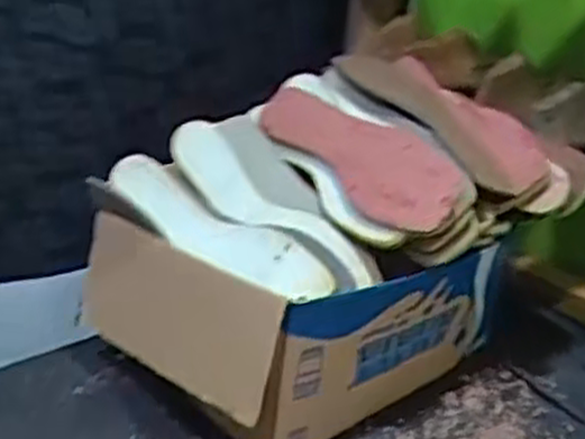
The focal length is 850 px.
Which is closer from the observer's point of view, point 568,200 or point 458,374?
point 568,200

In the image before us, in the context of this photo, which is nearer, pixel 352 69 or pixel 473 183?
pixel 473 183

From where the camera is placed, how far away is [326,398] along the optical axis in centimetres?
75.7

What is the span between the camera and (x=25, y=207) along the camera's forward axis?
992mm

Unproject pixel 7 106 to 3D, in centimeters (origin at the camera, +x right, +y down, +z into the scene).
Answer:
(-31.0, -12.4, 91.0)

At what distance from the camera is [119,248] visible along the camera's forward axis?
0.75 meters

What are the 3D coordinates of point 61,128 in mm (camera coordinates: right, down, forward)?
(-265, -104, 962)

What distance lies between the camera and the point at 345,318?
0.72 metres

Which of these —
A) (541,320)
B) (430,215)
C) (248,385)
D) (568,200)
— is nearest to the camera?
(430,215)

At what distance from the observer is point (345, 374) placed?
75.8cm

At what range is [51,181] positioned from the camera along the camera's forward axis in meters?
0.97

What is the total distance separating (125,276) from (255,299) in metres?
0.12

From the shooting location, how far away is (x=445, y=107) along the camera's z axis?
86.9 centimetres

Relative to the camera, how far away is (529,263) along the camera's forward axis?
1147 mm

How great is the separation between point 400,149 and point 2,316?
1.666 ft

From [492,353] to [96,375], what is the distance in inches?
17.12

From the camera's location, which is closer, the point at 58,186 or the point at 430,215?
the point at 430,215

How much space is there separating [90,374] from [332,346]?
0.27 meters

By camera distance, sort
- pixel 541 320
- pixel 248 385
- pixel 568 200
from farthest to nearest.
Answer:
pixel 541 320 > pixel 248 385 > pixel 568 200

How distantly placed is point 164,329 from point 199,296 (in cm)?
6.2

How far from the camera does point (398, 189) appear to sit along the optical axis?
0.75 meters

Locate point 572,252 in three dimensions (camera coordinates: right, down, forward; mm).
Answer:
(378, 44, 1193)

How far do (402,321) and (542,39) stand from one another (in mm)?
595
